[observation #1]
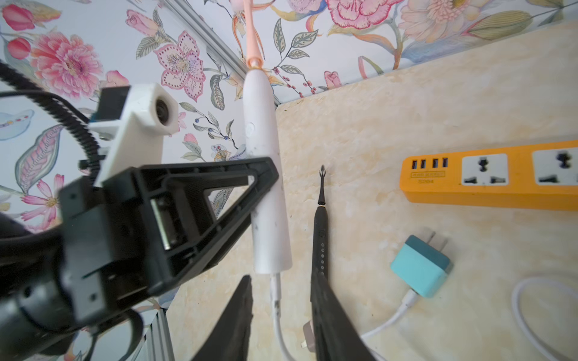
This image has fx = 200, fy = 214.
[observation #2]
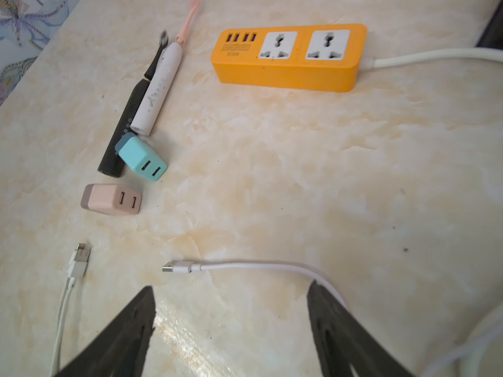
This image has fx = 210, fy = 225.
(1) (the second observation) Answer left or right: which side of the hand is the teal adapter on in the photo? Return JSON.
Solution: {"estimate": "left"}
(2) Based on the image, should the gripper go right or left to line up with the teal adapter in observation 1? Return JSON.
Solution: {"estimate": "right"}
